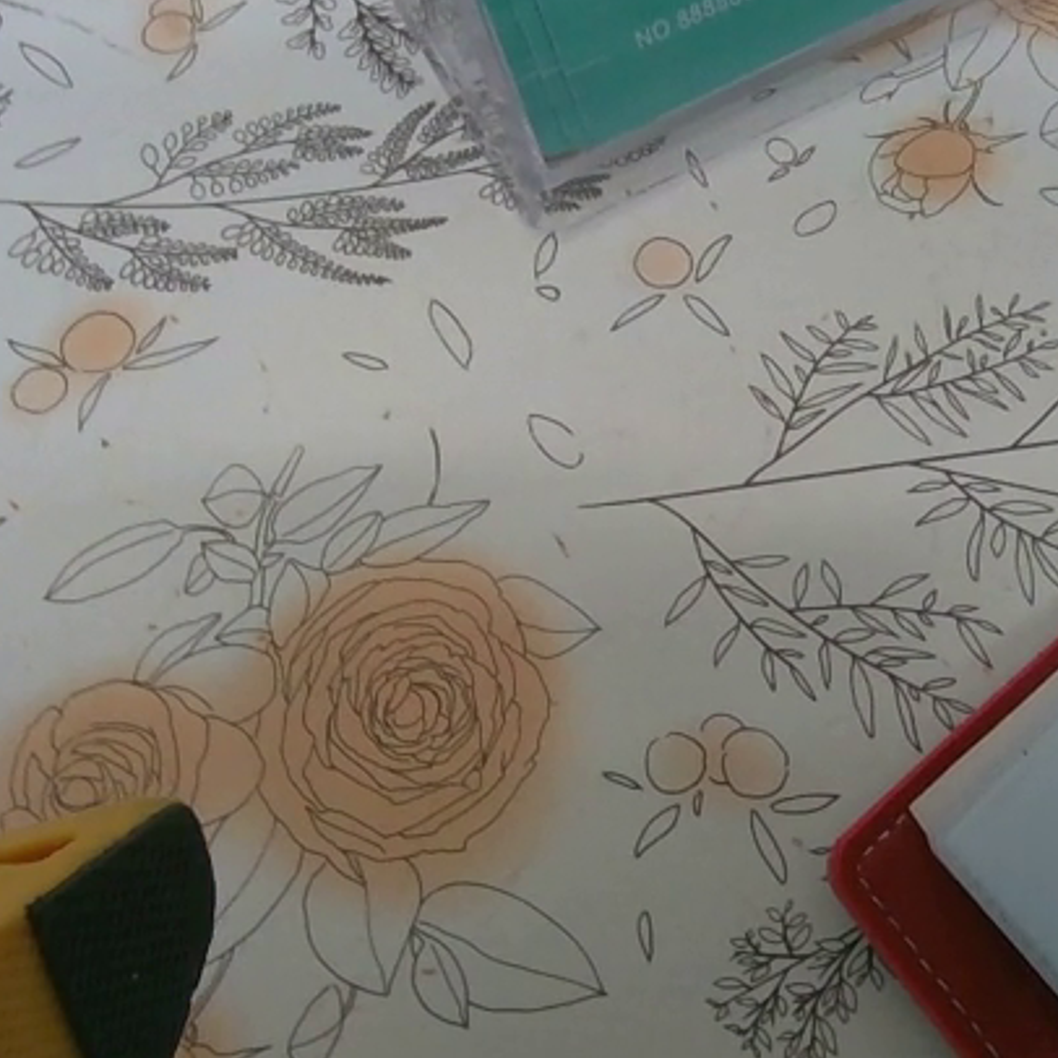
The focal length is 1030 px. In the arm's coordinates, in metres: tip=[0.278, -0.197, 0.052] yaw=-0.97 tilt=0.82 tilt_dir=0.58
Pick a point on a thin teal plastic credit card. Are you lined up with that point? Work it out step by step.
Thin teal plastic credit card: pixel (629, 9)
Going straight down, the gripper lands at: (697, 852)
Gap right in the picture ≈ -0.008 m
Gap up in the picture ≈ 0.116 m
Picture right, in the arm's axes = (cos(yaw), sin(yaw)) = (cos(-0.97), sin(-0.97)) = (0.565, -0.825)
Picture up, in the arm's axes = (-sin(yaw), cos(yaw)) = (0.825, 0.565)
Move = gap right × picture right + gap up × picture up = -0.008 × (0.565, -0.825) + 0.116 × (0.825, 0.565) = (0.091, 0.072) m
New position = tip + move = (0.278, -0.197) + (0.091, 0.072) = (0.369, -0.125) m
Distance to move = √(0.091² + 0.072²) = 0.116 m
Lined up (within 0.02 m)? 0.116 ≥ 0.02, so no
